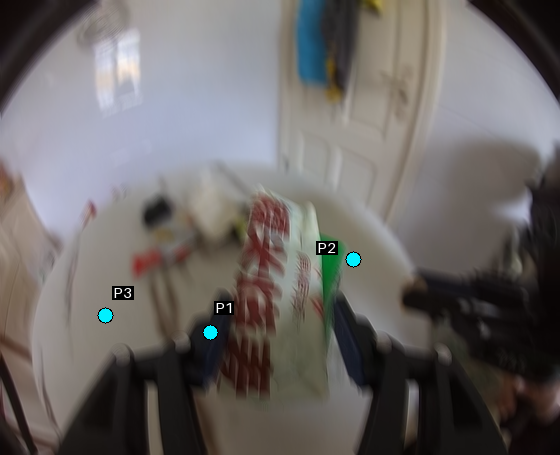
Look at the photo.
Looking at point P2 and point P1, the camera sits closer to point P1.
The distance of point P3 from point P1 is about 21.6 centimeters.
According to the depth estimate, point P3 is 19.4 centimeters from the camera.
